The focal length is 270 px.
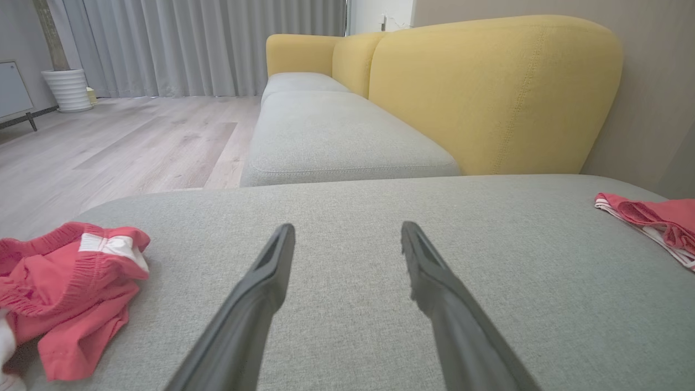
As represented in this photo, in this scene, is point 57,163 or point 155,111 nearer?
point 57,163

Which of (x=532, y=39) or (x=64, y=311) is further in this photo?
(x=532, y=39)

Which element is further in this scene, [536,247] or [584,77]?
[584,77]

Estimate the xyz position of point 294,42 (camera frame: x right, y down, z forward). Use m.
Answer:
(-0.493, -1.438, 2.572)

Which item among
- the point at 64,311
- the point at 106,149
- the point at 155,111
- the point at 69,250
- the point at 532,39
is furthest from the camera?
the point at 155,111

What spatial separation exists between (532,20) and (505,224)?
548mm

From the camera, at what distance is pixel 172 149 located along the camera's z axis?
1652 millimetres

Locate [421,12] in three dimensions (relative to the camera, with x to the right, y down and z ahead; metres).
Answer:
(0.431, -1.076, 1.607)

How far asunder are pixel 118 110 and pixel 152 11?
1235 mm

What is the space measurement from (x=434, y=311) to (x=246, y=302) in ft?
0.172

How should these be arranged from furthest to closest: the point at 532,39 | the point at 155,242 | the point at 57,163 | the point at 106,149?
the point at 106,149
the point at 57,163
the point at 532,39
the point at 155,242

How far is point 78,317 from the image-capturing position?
0.623ft

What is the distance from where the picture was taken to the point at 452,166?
71.5 cm

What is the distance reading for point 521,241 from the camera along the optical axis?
12.49 inches

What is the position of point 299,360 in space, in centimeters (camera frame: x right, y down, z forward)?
(-3.5, 12.1, 19.2)

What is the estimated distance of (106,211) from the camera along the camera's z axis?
38.1 centimetres

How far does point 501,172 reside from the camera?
0.686 m

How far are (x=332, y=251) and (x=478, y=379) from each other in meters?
0.245

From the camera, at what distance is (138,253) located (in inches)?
9.24

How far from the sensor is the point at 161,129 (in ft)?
6.659

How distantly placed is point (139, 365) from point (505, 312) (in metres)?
0.296

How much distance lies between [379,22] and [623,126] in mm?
2074

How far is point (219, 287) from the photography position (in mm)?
246
